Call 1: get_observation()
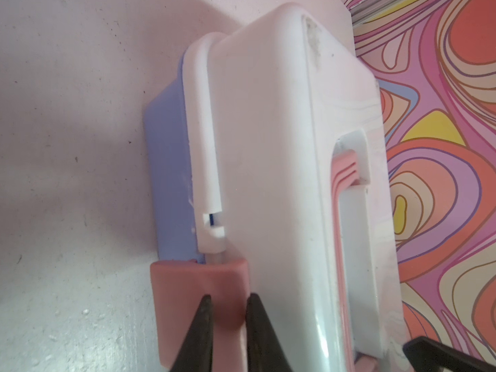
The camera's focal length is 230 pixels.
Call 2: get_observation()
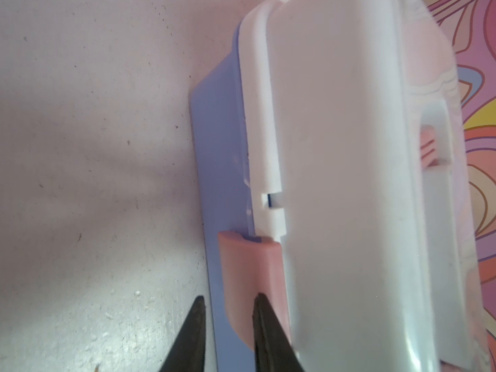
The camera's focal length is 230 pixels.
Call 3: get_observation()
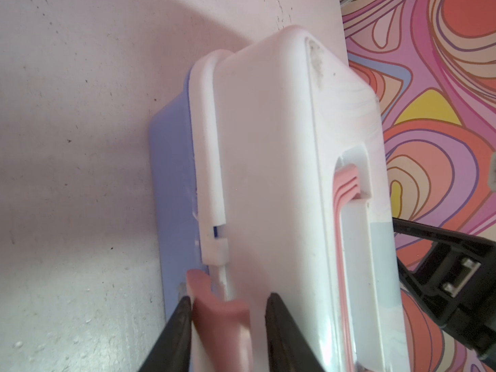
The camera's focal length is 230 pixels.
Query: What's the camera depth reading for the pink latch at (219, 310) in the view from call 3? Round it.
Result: About 8 centimetres.
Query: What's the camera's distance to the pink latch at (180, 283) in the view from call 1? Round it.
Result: About 10 centimetres.
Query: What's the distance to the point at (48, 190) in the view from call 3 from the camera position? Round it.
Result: About 12 centimetres.
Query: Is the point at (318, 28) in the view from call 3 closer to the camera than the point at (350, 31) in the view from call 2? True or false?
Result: False.
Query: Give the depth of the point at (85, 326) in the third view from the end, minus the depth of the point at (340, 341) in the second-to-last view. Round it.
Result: 4 centimetres.
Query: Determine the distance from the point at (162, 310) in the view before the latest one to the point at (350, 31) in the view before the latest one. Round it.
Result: About 17 centimetres.
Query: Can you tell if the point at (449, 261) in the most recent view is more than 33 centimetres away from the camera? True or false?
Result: False.
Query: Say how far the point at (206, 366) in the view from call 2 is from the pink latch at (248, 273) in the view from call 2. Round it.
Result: About 12 centimetres.
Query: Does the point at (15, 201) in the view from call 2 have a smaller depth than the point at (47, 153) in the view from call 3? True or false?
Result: True.
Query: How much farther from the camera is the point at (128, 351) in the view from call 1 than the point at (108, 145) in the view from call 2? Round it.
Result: 2 centimetres.
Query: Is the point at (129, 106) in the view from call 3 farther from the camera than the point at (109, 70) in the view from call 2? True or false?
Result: True.
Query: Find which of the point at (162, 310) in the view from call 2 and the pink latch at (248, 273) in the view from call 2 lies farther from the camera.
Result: The point at (162, 310) in the view from call 2.
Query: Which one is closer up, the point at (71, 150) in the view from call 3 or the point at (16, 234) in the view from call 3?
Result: The point at (16, 234) in the view from call 3.
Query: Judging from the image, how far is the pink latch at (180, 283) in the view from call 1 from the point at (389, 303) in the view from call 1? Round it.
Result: About 14 centimetres.
